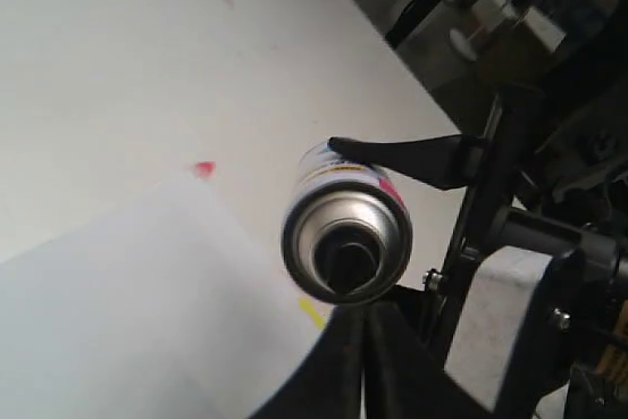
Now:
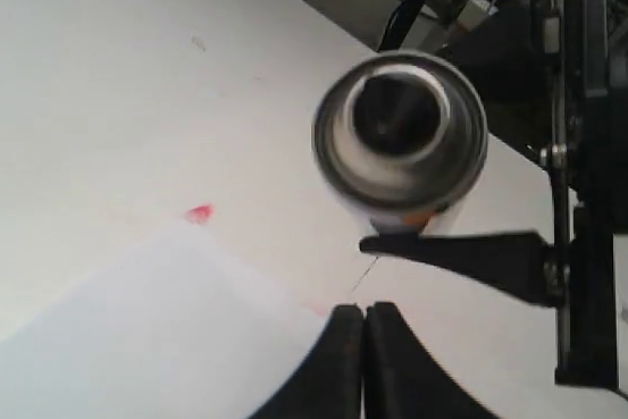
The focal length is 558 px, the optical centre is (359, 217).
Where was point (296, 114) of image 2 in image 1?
[304, 90]
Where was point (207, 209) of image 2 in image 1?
[209, 165]
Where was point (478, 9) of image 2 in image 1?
[493, 4]
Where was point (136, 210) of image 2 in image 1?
[149, 155]
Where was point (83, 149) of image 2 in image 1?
[111, 87]
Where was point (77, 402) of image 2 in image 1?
[79, 314]
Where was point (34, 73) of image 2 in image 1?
[76, 2]
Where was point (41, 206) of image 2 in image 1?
[68, 134]
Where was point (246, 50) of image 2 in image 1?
[270, 16]
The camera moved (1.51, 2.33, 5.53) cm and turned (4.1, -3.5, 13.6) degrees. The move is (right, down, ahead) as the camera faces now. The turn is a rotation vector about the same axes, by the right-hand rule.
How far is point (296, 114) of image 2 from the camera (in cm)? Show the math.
Same point in image 1: (304, 90)
Lens distortion: small
Corrected for the turn = (304, 90) rotated by (-4.1, 3.5, -13.6) degrees = (315, 144)
Parallax in y = 144 − 114 = 30 px
Pixels from centre = 144 − 217 = -73 px
Depth = (focal length × move down − pixels from centre × move ahead) ÷ parallax = (558 × 2.33 − (-73) × 5.53) ÷ 30 = (1300.14 − (-403.69)) ÷ 30 = 1703.83 ÷ 30 = 56.8 cm
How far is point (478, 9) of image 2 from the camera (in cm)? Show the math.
Same point in image 1: (493, 4)
Lens distortion: small
Corrected for the turn = (493, 4) rotated by (-4.1, 3.5, -13.6) degrees = (476, 17)
Parallax in y = 17 − 9 = 8 px, too small to triangulate
Depth ≈ 357.5 cm
